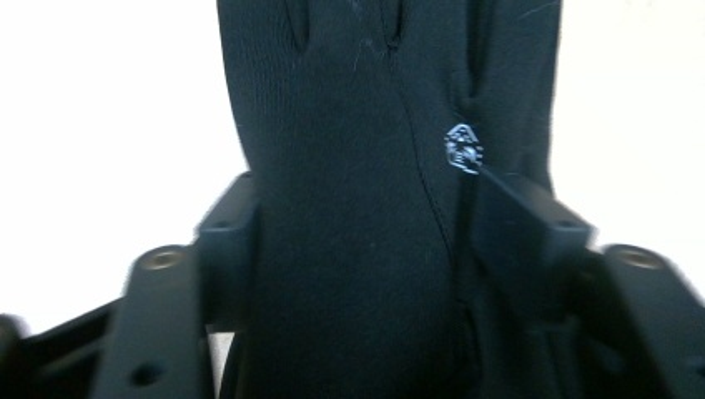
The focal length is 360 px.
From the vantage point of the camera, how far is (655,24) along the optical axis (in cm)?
14.5

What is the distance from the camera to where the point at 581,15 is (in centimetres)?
14.4
